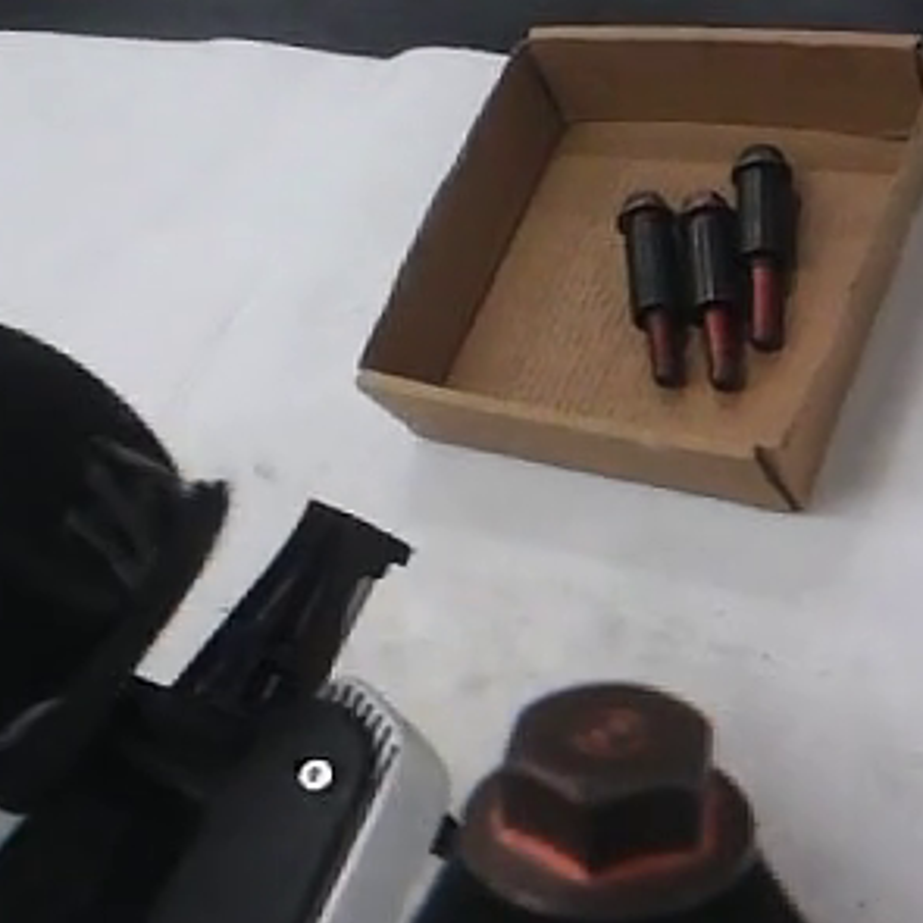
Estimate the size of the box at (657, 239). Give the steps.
Actual size ~ 16.0 cm
Opposite edges: (570, 469), (738, 30)
Size in pixels = sqrt((738 - 570)**2 + (469 - 30)**2) = 470 px
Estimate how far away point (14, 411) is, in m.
0.25
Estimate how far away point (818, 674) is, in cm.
44.4
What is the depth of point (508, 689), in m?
0.48
